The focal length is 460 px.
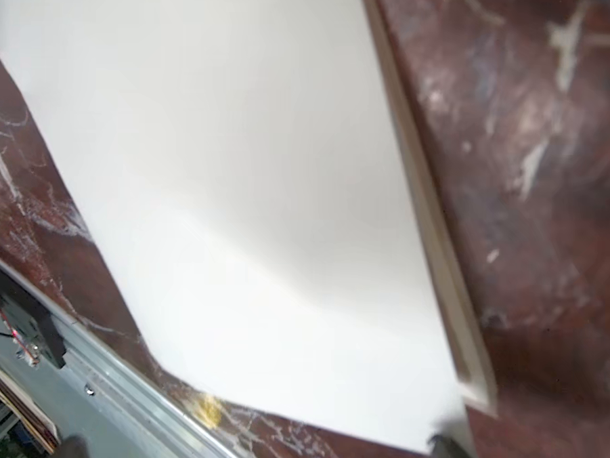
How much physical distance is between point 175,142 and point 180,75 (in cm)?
2.0

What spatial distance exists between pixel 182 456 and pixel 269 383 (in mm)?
177

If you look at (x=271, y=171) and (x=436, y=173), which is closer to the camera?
(x=436, y=173)

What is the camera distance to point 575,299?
83mm

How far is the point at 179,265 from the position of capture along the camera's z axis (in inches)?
5.97

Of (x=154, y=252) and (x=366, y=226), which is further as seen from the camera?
(x=154, y=252)

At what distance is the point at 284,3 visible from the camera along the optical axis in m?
0.08

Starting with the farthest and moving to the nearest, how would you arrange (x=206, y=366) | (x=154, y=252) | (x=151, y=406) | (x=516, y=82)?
(x=151, y=406), (x=206, y=366), (x=154, y=252), (x=516, y=82)

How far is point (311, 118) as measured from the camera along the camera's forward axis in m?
0.09

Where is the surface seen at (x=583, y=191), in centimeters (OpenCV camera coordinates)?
(4.0, -0.5, 7.2)

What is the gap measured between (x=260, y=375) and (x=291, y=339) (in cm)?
3.1

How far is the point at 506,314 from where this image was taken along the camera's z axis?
93mm

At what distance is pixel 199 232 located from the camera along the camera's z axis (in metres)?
0.13

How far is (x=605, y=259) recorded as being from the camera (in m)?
0.08

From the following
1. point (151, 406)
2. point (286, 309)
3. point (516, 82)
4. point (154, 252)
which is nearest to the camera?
point (516, 82)

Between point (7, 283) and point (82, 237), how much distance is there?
0.16 meters

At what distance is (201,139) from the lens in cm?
10.9

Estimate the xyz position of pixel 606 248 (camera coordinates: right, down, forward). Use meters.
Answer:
(0.045, 0.002, 0.075)

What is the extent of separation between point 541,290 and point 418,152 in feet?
0.10

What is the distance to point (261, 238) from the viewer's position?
11.9 cm

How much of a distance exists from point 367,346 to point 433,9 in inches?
3.11

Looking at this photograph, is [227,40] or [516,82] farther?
[227,40]

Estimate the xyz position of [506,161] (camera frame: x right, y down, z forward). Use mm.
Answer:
(31, -10, 75)
